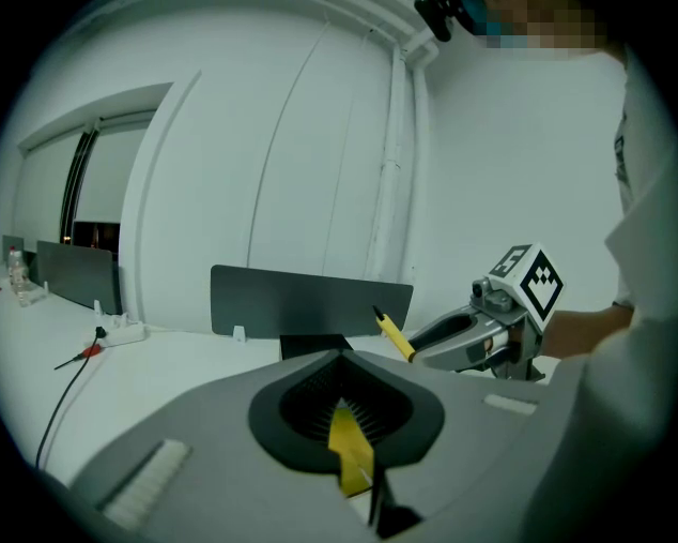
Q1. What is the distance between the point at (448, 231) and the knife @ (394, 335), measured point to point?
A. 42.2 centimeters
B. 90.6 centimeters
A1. B

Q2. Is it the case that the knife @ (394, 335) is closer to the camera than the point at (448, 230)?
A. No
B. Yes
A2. B

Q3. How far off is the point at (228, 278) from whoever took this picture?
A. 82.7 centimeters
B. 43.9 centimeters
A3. B

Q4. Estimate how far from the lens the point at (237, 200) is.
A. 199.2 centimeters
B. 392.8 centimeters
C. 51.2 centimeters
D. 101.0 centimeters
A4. C

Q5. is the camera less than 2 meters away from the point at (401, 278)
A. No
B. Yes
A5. B

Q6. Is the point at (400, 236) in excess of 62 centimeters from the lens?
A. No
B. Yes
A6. B

